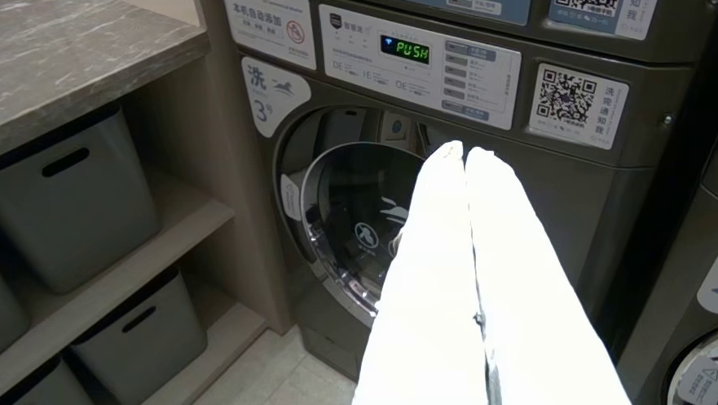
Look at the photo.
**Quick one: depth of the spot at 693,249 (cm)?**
60.1 centimetres

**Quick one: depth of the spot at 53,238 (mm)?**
980 millimetres

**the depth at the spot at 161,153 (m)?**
1.272 metres

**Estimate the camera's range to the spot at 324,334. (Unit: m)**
1.311 metres

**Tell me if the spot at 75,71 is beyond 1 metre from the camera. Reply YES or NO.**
NO

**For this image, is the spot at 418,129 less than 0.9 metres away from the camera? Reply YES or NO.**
YES

